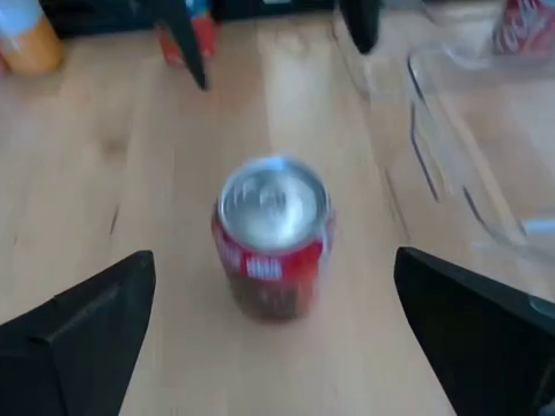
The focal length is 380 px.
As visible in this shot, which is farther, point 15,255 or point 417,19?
point 417,19

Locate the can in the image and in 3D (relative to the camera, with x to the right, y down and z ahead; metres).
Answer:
(274,236), at (-0.002, 0.014, 0.180)

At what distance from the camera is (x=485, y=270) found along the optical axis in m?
0.295

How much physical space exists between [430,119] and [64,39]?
454 millimetres

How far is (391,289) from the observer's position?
288 mm

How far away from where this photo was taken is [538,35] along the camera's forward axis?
0.393 metres

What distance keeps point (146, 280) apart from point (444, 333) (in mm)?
73

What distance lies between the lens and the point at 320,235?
18.3cm

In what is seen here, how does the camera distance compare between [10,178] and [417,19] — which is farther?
[417,19]

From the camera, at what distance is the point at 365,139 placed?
36.5 centimetres

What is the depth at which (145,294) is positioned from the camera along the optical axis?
0.094 metres

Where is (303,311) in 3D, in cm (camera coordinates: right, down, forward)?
(1.8, 7.3, 26.8)

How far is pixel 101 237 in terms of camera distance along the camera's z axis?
30.9cm

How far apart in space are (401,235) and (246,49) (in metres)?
0.282

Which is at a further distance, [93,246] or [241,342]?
[93,246]

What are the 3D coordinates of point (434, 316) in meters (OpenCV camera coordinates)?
(0.037, 0.026, 0.093)

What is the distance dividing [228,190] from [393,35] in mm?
356

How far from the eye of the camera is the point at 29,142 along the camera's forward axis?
36.8 centimetres
